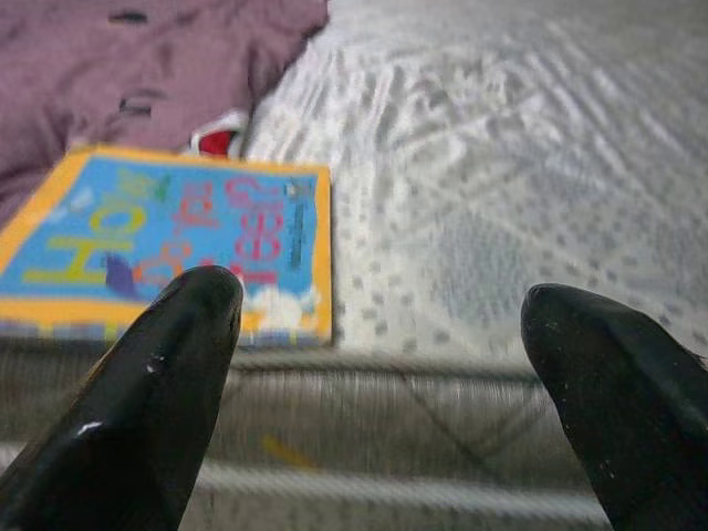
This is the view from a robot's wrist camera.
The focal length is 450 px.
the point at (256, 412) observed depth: 8.7 inches
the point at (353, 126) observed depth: 16.7 inches
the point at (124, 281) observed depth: 9.3 inches
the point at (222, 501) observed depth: 10.1 inches
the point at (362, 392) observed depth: 8.5 inches
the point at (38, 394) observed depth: 8.9 inches
